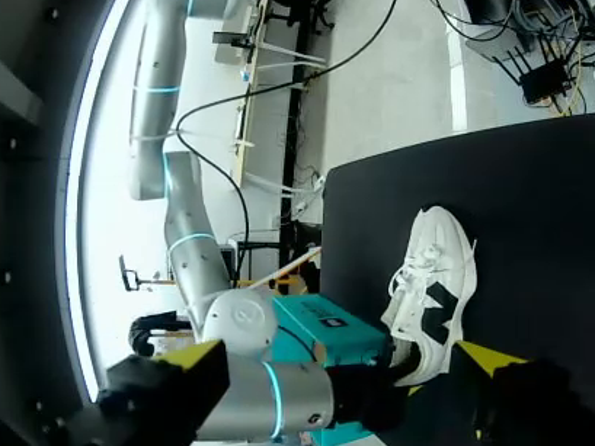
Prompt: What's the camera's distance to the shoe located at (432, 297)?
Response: 1.3ft

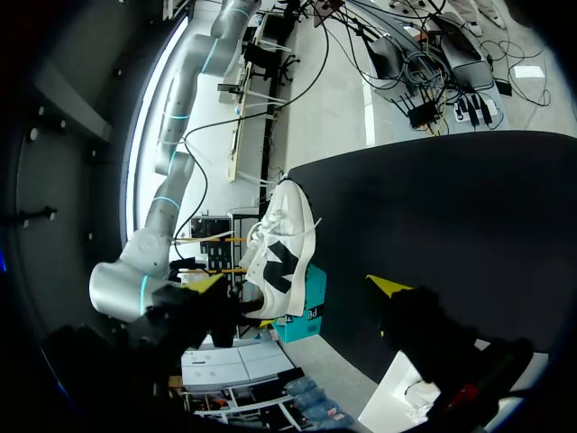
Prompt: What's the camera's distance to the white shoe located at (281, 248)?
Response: 1.1ft

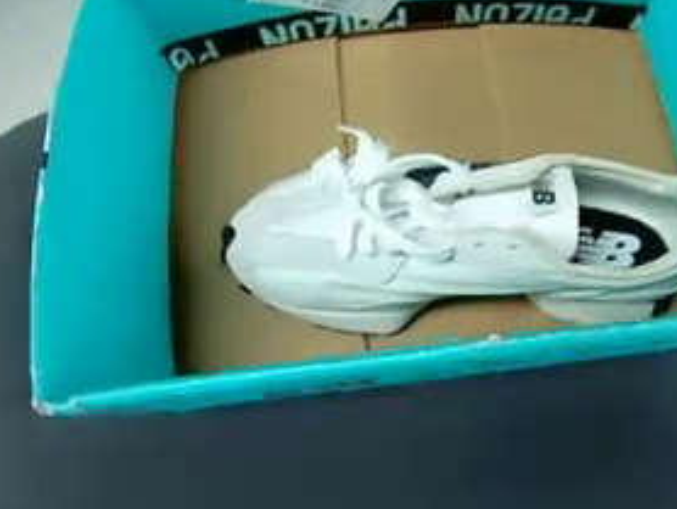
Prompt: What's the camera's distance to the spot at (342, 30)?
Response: 1.3ft

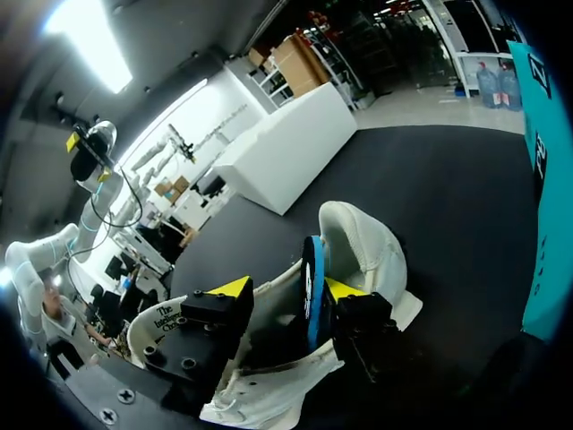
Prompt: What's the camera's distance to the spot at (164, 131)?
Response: 4.1ft

